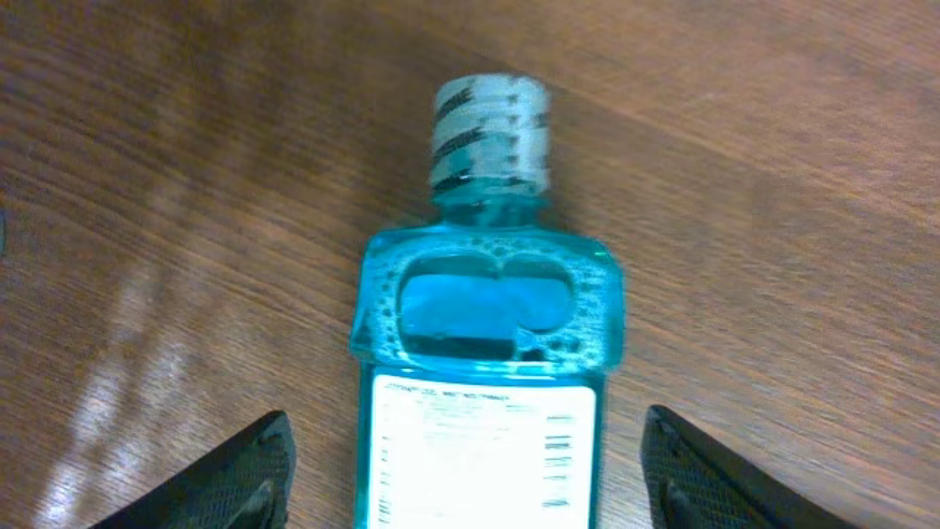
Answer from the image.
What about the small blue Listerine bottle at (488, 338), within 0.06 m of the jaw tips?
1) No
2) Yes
2) Yes
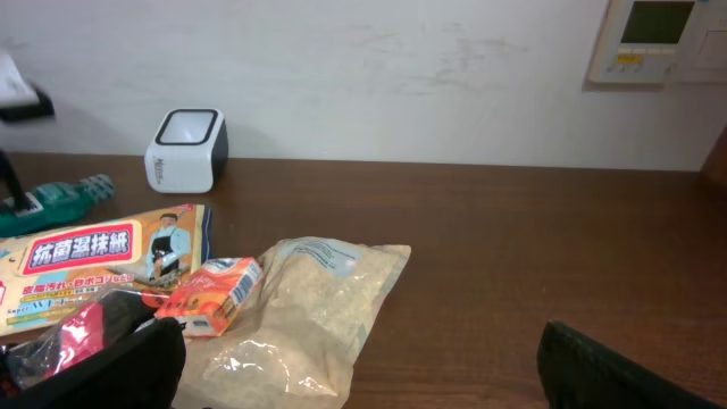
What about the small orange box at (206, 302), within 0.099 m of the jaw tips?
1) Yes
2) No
2) No
